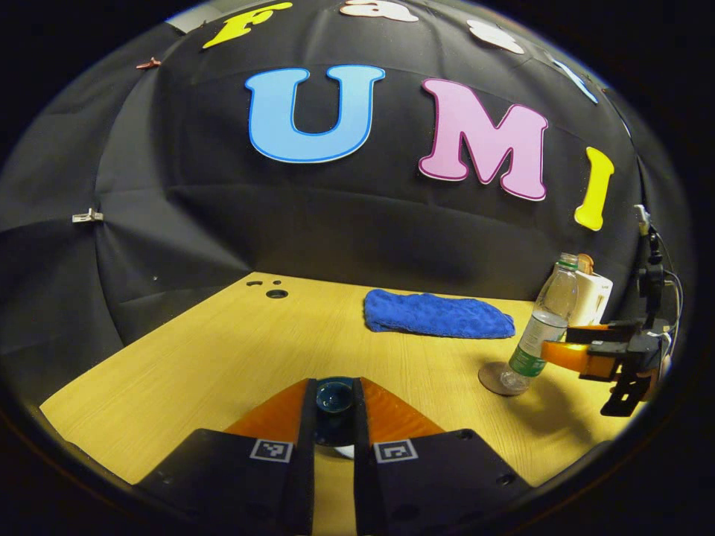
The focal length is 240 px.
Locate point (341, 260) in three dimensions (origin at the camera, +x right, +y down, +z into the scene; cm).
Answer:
(-4.1, -2.3, 60.9)

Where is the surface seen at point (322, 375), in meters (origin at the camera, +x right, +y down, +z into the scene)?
(-0.046, 0.170, 0.295)

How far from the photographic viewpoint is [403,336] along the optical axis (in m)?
0.423

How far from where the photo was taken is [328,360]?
1.086 ft

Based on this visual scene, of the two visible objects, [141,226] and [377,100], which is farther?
[141,226]

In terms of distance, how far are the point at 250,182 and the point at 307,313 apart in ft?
1.266

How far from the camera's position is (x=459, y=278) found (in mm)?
606

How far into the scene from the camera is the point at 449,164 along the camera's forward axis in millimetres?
468

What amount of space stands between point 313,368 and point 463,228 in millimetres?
486

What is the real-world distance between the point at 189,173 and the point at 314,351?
616 millimetres

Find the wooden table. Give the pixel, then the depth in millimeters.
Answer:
(210,357), 281 millimeters

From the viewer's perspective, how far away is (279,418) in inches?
3.37

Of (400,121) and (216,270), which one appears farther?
(216,270)

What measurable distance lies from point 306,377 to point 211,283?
1.699ft

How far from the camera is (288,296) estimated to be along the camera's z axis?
21.64 inches

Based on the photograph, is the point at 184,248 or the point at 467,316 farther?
the point at 184,248

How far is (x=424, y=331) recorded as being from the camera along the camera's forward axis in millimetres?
428

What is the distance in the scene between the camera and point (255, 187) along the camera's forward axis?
0.515 m
